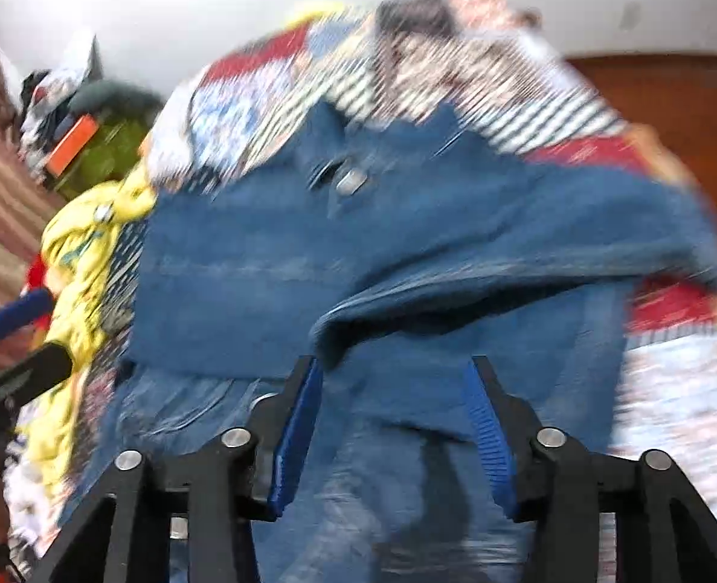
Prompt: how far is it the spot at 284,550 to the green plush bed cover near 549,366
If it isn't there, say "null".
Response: null

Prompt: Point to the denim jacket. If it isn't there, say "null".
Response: 401,249

